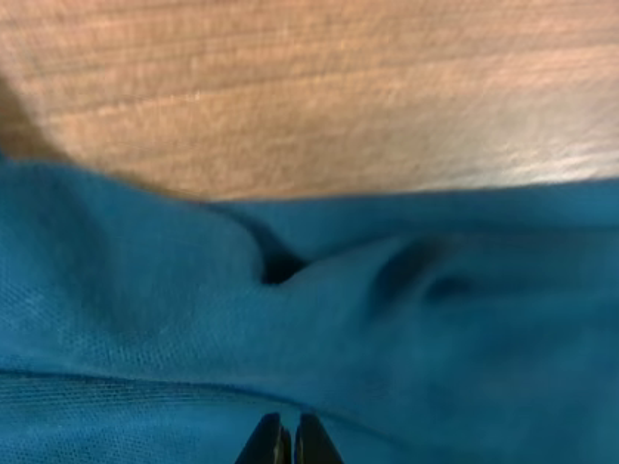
> In this picture, the blue fabric at 76,319 is left of the gripper or right? Reply in plain English.
Confirmed: left.
